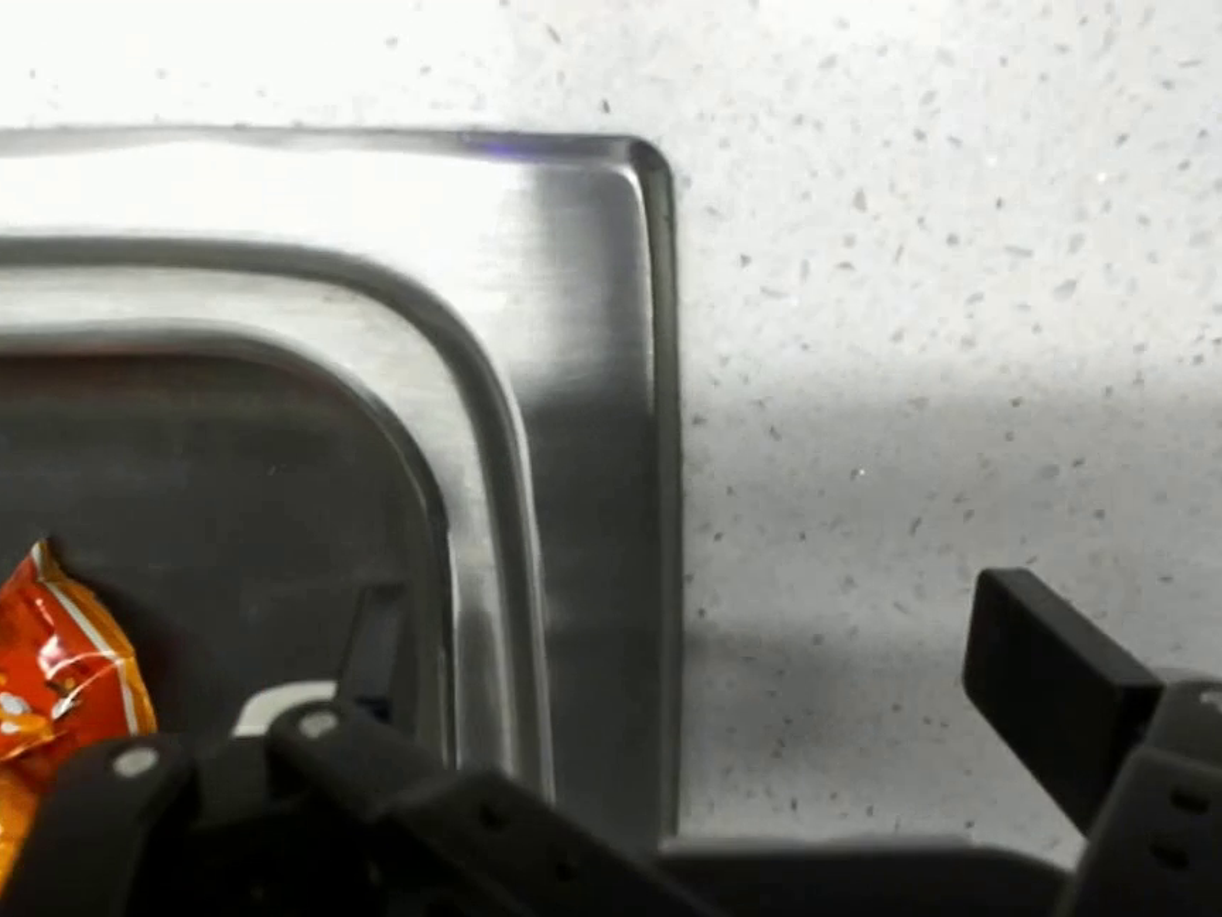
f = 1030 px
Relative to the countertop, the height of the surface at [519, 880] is 0.137m.
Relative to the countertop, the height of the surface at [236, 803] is 0.114m.
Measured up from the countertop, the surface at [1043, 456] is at 0.000m.
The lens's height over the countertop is 0.211m.
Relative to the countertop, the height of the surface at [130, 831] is 0.127m.
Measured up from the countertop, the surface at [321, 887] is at 0.115m.
